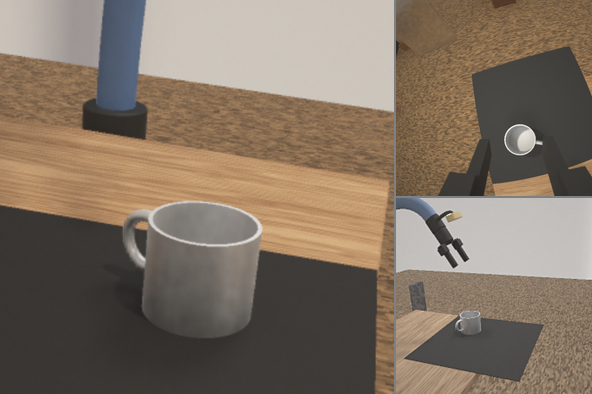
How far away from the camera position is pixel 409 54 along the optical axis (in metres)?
2.243

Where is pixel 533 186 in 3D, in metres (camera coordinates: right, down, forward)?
(0.118, 0.294, 0.380)

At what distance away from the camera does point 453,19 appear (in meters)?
2.107

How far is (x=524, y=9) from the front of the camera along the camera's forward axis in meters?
1.696

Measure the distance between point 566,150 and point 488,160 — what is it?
0.351 metres

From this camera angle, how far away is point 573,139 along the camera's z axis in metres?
0.378

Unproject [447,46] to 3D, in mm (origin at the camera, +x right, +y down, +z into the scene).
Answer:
(-719, -747, 1914)

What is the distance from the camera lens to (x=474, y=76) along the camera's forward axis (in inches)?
21.77

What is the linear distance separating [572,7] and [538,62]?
181.4 cm

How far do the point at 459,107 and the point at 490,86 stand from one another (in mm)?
1113

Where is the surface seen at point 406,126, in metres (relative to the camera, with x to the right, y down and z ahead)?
(-1.331, 0.419, 1.782)

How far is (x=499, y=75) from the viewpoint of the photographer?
51.9 cm

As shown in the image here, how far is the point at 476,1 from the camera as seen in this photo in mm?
2082

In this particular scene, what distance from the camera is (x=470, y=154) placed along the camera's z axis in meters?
1.374

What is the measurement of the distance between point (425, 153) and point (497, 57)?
152.0 centimetres

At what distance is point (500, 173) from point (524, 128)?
176mm

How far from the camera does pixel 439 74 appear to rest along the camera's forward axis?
1.801 m

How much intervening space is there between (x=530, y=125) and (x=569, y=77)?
0.219 metres
